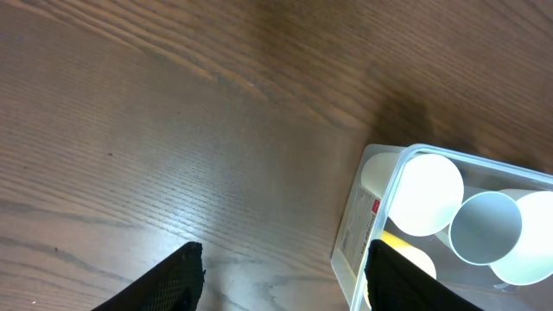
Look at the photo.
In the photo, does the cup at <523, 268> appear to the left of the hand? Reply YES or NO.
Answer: NO.
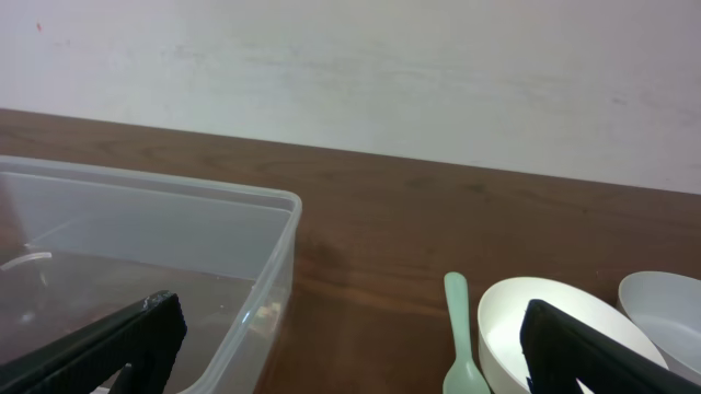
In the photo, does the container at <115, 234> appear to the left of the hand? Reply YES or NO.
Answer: YES.
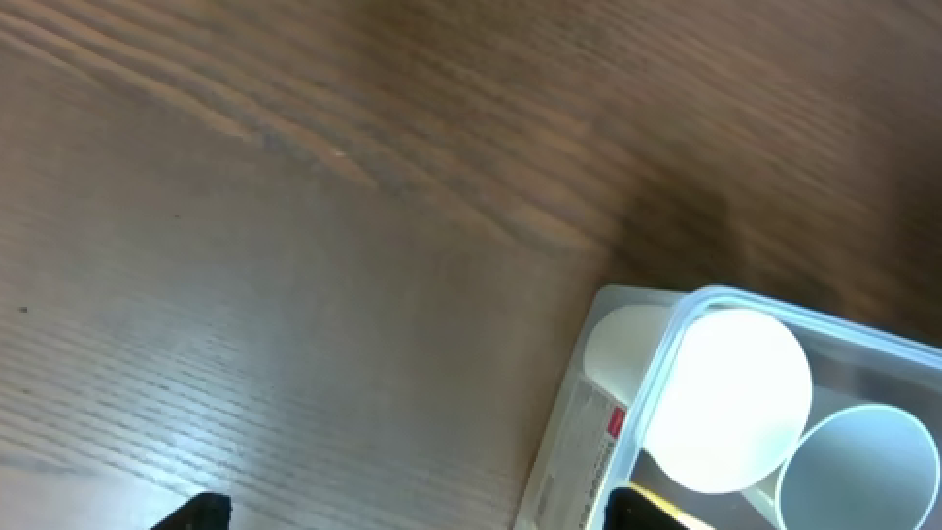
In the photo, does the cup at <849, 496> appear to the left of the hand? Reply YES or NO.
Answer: NO.
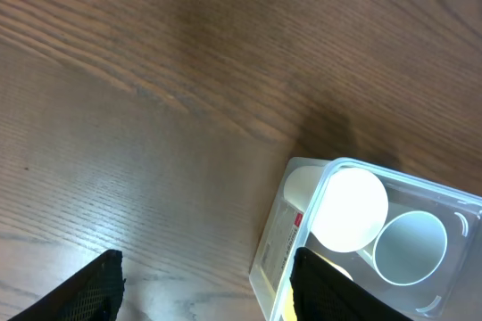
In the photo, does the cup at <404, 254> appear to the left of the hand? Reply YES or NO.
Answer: NO.
